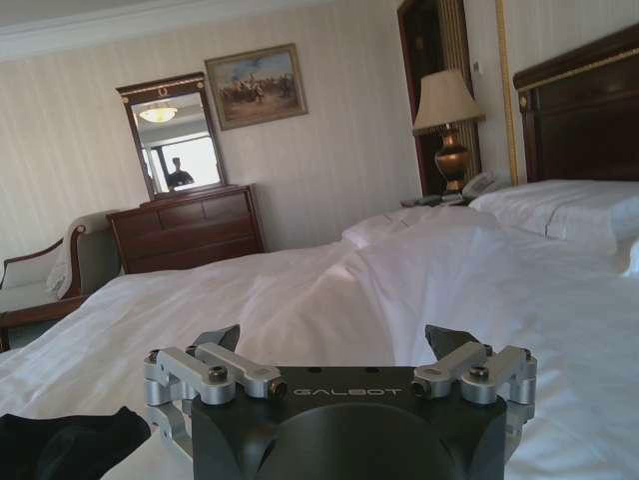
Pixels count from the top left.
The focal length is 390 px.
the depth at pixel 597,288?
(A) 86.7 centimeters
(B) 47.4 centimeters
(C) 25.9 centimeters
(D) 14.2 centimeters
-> A
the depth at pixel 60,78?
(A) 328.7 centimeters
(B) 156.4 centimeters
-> A
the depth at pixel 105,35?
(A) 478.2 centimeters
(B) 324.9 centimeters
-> B
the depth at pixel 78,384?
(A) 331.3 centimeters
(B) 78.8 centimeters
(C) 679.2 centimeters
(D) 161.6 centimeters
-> B
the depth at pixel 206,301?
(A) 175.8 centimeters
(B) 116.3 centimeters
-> B
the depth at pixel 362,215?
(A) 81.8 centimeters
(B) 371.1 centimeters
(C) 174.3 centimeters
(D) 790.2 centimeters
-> B
